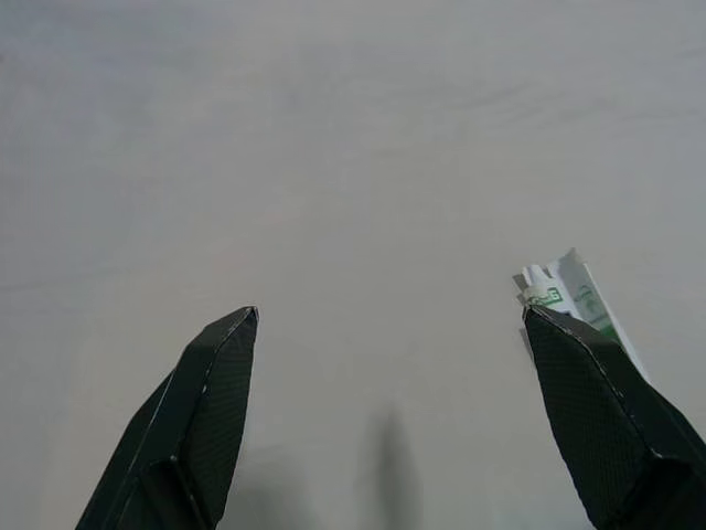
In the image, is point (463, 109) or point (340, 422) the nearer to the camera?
point (340, 422)

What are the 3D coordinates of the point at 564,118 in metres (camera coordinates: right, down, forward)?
(0.154, -0.103, 0.325)

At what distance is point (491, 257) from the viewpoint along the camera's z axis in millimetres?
250

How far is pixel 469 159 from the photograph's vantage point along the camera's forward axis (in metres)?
0.305

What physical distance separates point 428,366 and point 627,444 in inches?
5.79

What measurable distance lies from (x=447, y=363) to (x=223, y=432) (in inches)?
5.91

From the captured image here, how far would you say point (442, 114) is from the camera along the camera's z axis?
1.115ft

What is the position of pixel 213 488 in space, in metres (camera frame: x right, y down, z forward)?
(-0.023, 0.038, 0.074)

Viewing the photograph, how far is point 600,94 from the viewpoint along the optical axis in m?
0.339

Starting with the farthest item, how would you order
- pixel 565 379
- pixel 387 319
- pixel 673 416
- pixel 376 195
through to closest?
pixel 376 195 → pixel 387 319 → pixel 565 379 → pixel 673 416

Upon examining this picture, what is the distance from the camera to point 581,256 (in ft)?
0.804

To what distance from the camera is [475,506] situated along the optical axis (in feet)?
0.567

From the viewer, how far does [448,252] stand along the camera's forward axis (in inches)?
10.03

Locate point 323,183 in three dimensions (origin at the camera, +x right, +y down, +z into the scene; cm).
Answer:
(-2.0, -5.1, 30.1)

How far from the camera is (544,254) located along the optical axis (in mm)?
249

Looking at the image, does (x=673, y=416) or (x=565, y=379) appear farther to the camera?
(x=565, y=379)

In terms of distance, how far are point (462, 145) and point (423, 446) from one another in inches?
8.18

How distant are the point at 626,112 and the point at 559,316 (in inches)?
11.76

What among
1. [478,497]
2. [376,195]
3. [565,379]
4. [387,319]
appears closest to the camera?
[565,379]

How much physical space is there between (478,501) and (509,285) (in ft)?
0.360

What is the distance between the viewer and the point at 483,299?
235 mm

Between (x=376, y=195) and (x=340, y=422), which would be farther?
(x=376, y=195)
